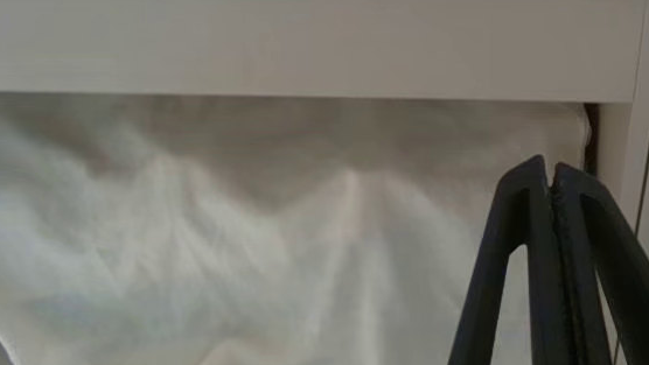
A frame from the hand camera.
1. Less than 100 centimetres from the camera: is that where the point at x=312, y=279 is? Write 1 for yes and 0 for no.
1
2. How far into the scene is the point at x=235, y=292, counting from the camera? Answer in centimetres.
82.1 centimetres or so.
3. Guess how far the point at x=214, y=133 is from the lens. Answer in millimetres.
Close to 798 millimetres.
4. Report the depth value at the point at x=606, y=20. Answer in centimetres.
Estimated at 43.5 centimetres.
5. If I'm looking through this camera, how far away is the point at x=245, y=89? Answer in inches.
The depth is 21.1 inches.
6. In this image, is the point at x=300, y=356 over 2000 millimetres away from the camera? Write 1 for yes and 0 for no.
0
